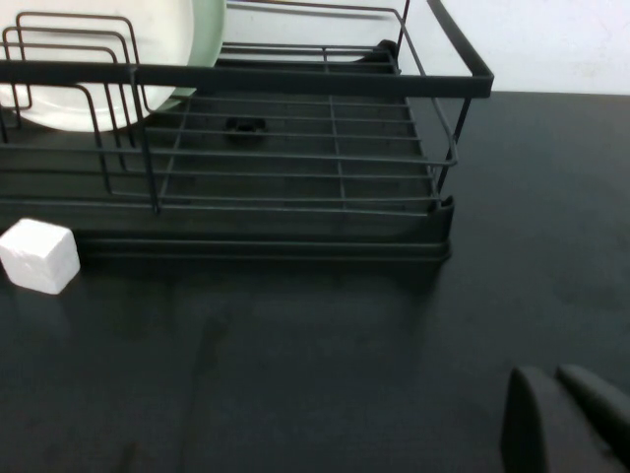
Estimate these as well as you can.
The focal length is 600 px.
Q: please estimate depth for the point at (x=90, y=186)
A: 0.454 metres
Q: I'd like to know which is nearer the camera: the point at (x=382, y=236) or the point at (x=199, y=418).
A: the point at (x=199, y=418)
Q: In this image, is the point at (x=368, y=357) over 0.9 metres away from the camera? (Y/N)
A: N
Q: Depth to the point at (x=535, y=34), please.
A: 0.714 metres
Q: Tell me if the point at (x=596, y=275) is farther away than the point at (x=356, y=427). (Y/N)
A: Y
